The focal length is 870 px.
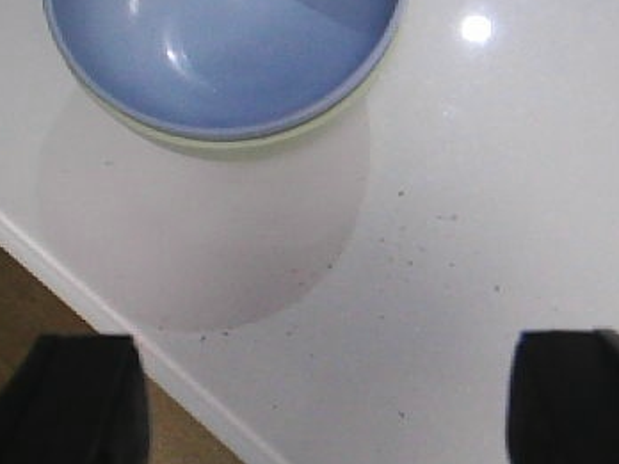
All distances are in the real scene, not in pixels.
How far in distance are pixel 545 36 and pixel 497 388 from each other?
15.5 cm

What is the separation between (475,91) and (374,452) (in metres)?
0.15

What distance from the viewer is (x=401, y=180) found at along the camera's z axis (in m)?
0.36

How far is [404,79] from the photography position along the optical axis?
0.38m

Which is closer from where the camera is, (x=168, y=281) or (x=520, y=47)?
(x=168, y=281)

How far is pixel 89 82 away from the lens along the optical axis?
303 millimetres

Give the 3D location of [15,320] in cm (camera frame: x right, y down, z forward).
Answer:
(-36.2, 10.8, 109.2)

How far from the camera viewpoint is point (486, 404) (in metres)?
0.33

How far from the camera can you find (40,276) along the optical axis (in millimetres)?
353

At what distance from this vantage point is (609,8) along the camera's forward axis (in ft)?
1.26

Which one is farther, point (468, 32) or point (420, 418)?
point (468, 32)

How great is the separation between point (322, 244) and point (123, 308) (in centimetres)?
8.2

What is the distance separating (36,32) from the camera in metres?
0.39

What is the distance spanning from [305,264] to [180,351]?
0.06 m

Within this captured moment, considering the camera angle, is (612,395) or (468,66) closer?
(612,395)

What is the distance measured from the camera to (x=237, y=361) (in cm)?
34.0

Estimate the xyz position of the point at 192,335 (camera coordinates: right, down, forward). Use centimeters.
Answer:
(-4.5, 4.0, 34.4)

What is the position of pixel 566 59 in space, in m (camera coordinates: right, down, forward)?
(0.112, -0.075, 0.378)

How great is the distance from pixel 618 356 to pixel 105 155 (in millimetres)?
295

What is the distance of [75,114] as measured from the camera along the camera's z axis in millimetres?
375

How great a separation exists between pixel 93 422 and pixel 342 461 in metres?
0.24

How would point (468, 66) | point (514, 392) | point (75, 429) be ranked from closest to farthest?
point (75, 429) < point (514, 392) < point (468, 66)

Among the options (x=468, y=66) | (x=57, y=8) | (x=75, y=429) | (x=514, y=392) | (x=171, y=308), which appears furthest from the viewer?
(x=468, y=66)
